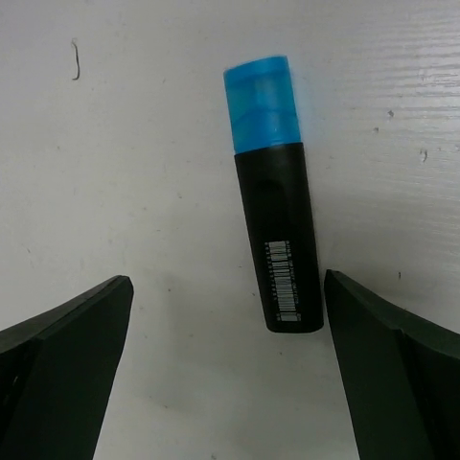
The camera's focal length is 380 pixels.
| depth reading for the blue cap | 13 centimeters |
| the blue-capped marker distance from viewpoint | 14 centimeters |
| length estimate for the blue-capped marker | 10 centimeters |
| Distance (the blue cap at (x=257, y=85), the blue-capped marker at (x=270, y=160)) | 3 centimeters |
